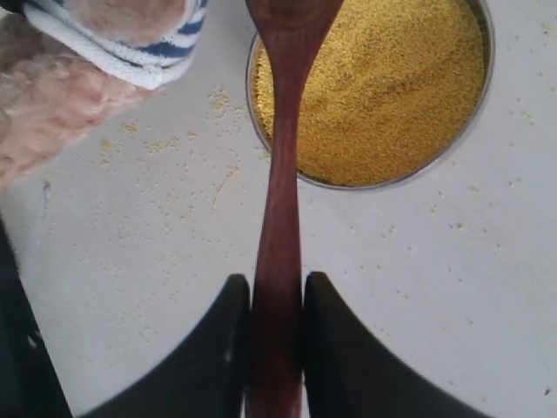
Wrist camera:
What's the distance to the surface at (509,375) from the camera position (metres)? 0.251
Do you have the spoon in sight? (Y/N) Y
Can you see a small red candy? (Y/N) N
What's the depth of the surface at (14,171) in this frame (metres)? 0.245
